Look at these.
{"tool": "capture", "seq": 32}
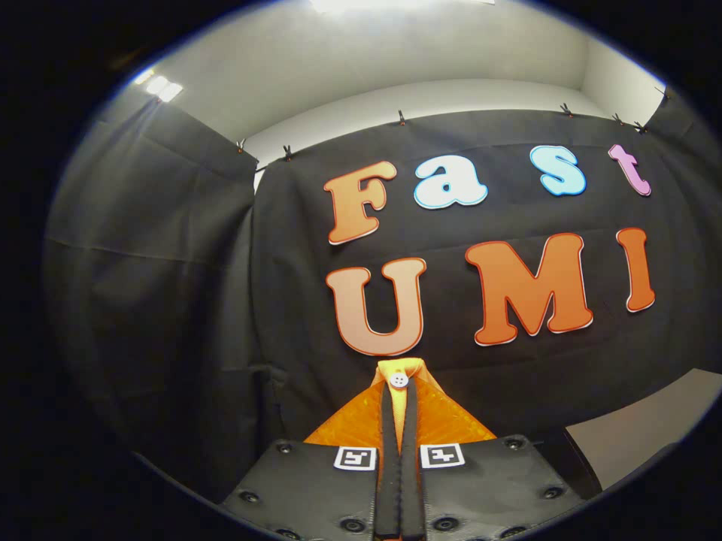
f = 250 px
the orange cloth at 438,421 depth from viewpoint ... 8.1 cm.
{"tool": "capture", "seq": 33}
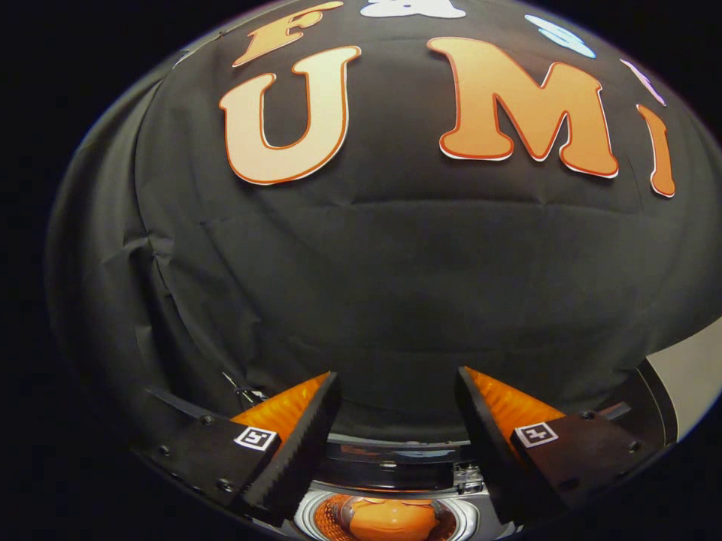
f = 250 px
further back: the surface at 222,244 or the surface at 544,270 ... The surface at 222,244.
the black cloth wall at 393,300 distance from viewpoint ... 46.7 cm.
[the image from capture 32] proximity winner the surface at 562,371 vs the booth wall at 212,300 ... The surface at 562,371.
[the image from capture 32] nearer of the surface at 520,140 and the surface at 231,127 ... The surface at 520,140.
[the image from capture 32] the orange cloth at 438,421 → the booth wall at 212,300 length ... 44.7 cm.
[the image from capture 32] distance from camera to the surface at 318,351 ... 44.6 cm.
